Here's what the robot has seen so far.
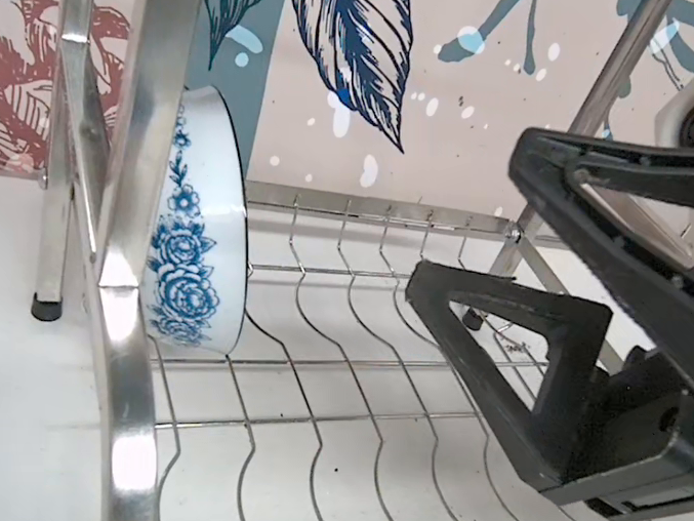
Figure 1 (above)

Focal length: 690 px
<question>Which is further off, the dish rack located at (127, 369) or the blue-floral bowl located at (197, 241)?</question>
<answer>The blue-floral bowl</answer>
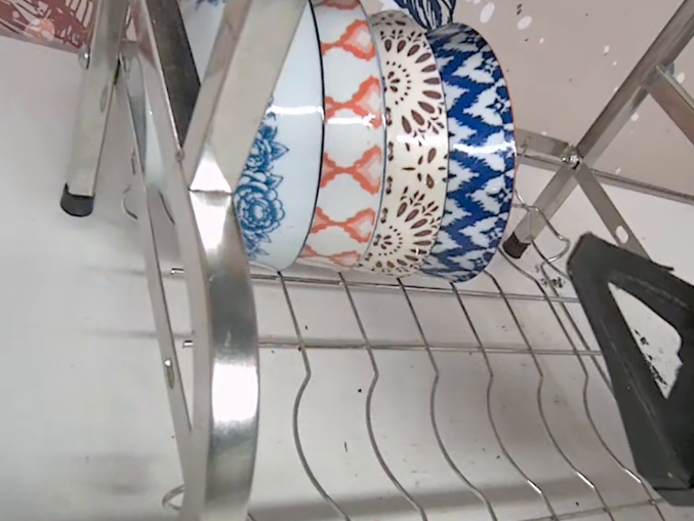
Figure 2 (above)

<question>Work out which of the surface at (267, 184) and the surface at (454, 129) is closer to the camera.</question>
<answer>The surface at (267, 184)</answer>
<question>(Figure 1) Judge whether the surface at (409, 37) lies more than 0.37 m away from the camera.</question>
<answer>Yep</answer>
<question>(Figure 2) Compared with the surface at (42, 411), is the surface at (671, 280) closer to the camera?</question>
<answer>Yep</answer>
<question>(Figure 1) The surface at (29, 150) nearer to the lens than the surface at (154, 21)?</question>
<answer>Nope</answer>
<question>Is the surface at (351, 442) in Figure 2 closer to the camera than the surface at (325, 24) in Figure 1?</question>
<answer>Yep</answer>
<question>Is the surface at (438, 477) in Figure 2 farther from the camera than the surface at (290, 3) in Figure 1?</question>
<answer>Nope</answer>
